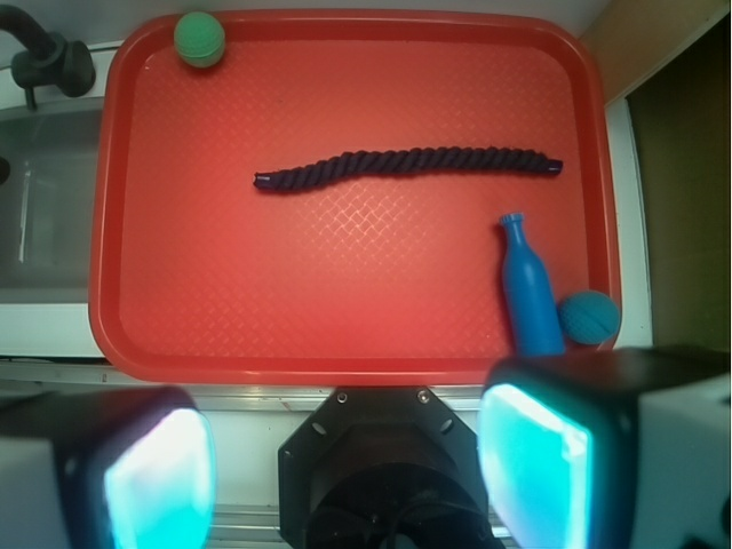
Tell me how far into the scene the spot at pixel (240,125) sits, measured from the camera. Roughly is fine. -> Looks like 305 millimeters.
Where in the image do you see a green ball, and how far from the camera (in millimeters)? -> (199,40), 285 millimeters
What's the length of the vector from the teal ball at (588,317) to the spot at pixel (130,220)? Roughly is fine. -> 364 millimeters or so.
Report the point-to-point distance between the red tray at (343,297) and the spot at pixel (244,95). Roughly is fine. -> Just about 186 millimeters.
how far away is the spot at pixel (239,78) from the camera in this shot
Roughly is fine. -> 308 millimeters or so.
Can the camera see the bright blue plastic bottle right now? -> yes
